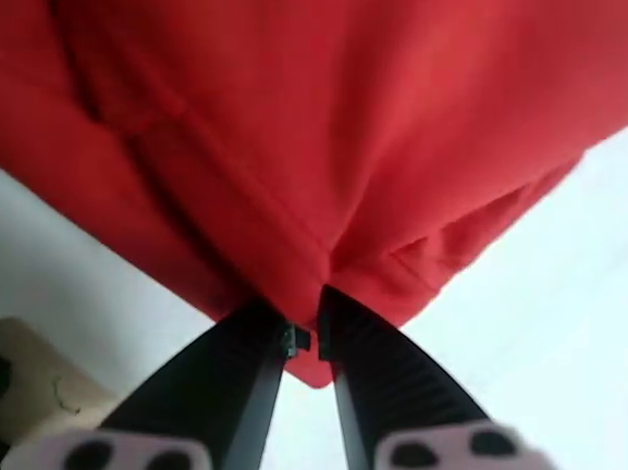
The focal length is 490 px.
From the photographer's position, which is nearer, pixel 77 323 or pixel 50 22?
pixel 50 22

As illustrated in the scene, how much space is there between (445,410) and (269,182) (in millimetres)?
60

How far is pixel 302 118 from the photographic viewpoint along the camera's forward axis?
0.11m

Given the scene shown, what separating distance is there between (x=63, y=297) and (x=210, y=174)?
0.169 feet

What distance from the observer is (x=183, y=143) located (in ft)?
0.36

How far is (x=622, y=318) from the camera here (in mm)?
145

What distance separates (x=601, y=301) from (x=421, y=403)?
3.30 inches

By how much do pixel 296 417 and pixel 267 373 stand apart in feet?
0.16

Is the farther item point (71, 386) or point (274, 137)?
point (71, 386)

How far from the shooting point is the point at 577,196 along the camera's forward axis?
5.01 inches

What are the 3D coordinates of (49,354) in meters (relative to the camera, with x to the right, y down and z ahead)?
(-0.069, 0.031, 0.133)

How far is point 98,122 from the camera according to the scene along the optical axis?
108 mm

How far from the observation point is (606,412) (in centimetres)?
16.0

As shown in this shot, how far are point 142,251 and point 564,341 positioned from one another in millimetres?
121

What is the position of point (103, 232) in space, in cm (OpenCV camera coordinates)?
(-4.9, -0.1, 11.6)

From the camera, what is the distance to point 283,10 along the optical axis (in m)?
0.10

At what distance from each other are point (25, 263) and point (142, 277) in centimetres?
2.7

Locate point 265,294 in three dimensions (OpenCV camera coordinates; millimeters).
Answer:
(-12, 15, 122)

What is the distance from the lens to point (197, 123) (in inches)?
4.25

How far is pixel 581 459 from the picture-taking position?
16.8 cm

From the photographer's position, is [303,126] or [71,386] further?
[71,386]
